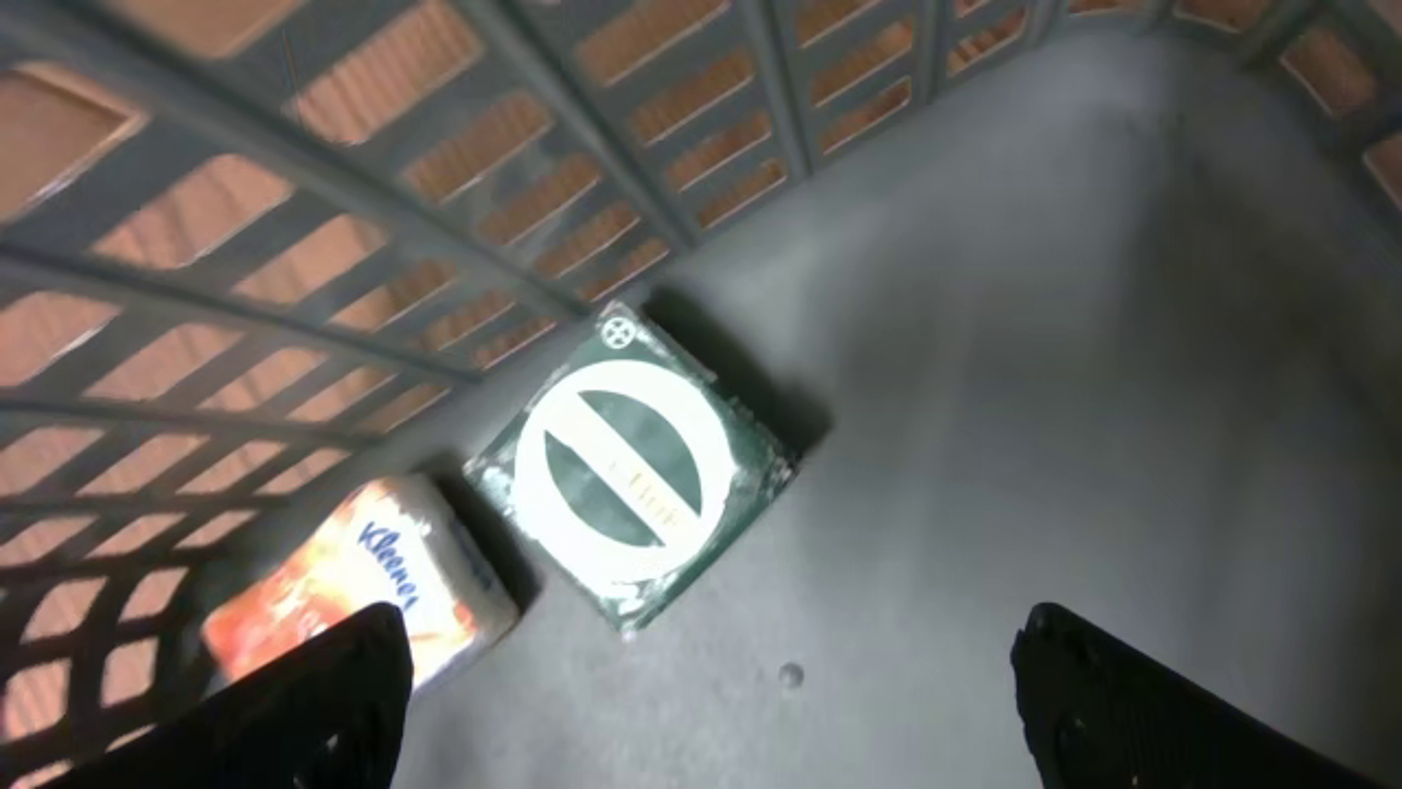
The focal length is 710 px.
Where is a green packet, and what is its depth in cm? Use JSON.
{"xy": [636, 470], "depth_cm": 18.1}
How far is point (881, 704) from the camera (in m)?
0.188
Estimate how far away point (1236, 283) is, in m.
0.177
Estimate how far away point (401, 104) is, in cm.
10.3
